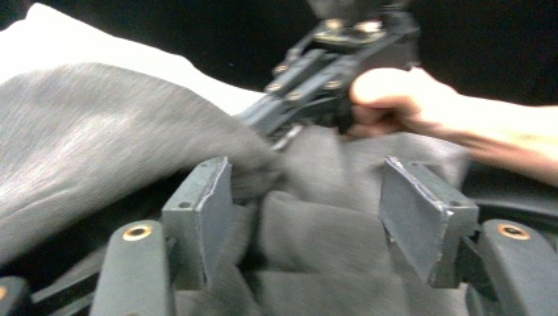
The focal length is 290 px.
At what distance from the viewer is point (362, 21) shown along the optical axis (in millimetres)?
197

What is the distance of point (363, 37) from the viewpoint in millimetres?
191

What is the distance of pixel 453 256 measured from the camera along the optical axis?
7.3 cm

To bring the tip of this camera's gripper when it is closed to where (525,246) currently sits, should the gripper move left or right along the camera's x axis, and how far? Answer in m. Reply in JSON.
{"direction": "right", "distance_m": 0.044}

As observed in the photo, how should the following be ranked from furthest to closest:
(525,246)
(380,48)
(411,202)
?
(380,48) > (411,202) > (525,246)

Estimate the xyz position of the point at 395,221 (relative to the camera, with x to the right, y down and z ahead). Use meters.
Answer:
(0.040, 0.022, 0.096)

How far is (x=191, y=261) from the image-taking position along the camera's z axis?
0.251ft

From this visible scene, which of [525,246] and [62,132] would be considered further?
[62,132]

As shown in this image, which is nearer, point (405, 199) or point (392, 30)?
point (405, 199)

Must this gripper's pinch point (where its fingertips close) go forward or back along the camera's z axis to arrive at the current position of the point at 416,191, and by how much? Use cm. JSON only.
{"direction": "back", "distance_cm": 2.9}

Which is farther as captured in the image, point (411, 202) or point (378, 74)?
point (378, 74)

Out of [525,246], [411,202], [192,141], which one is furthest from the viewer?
[192,141]

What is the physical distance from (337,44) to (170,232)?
17.4 centimetres

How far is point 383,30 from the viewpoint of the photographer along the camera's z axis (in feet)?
0.624

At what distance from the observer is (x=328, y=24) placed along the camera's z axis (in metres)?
0.210

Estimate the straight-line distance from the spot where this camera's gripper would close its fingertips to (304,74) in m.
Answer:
0.112

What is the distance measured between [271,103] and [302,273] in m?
0.105

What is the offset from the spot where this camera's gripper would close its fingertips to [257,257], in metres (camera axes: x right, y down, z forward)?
(-0.021, 0.046, 0.038)

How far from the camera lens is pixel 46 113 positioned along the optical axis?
0.105 m

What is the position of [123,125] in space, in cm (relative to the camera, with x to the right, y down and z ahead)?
(-5.9, -1.2, 10.8)

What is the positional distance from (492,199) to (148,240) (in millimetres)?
319

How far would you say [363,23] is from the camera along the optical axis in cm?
19.6

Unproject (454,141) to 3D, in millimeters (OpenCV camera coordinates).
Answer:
(134, -12, 215)

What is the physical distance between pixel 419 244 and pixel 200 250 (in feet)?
0.202

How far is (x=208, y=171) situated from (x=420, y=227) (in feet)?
0.218

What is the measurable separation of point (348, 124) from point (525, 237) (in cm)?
14.7

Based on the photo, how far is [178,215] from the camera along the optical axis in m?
0.074
